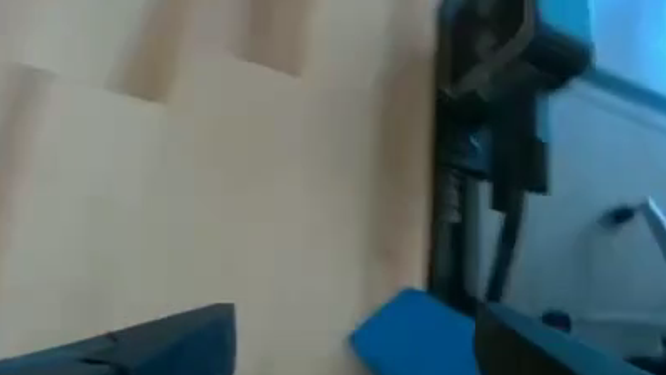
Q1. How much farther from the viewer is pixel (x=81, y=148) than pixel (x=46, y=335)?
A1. 1 in.

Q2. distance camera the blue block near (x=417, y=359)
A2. 7 in.

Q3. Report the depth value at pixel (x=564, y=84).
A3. It's 7 in away.

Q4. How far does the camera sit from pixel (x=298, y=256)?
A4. Approximately 7 in.

